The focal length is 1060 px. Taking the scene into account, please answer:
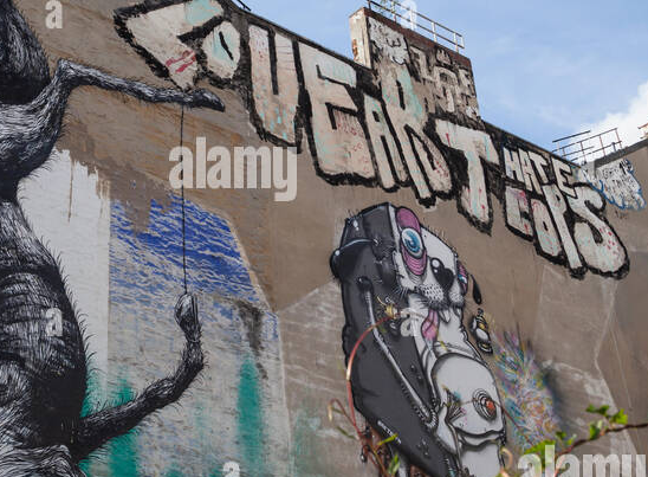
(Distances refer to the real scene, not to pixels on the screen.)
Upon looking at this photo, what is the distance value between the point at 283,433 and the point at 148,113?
4851mm

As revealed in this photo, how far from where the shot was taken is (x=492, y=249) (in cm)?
1965

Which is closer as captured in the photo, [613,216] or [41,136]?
[41,136]

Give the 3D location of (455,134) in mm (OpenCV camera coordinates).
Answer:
(2472, -1972, 20343)

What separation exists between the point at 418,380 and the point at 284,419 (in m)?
2.92

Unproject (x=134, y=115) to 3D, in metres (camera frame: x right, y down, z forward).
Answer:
(-2.65, -1.72, 14.63)

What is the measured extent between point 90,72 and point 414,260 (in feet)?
21.4

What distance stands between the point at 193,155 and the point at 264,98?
6.59ft

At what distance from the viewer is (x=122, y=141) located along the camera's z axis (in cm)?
1428

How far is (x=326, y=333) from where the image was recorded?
625 inches

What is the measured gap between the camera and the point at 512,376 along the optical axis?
61.1 feet

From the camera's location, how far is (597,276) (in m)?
21.8

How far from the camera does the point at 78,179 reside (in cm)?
1346

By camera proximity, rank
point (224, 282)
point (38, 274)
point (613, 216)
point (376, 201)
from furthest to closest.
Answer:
point (613, 216) → point (376, 201) → point (224, 282) → point (38, 274)

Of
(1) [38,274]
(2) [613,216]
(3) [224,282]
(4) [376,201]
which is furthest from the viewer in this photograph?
(2) [613,216]

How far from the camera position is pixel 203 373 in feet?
45.4

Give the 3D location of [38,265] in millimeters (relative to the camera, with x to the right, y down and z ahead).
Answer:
(-3440, 329, 12552)

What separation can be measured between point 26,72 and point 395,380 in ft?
23.5

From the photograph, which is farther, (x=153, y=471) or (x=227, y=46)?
(x=227, y=46)

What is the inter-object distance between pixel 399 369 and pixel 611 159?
32.3ft

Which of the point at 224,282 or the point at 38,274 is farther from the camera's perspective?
the point at 224,282

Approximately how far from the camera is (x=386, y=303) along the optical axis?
55.9 ft

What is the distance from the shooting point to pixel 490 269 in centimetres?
1937
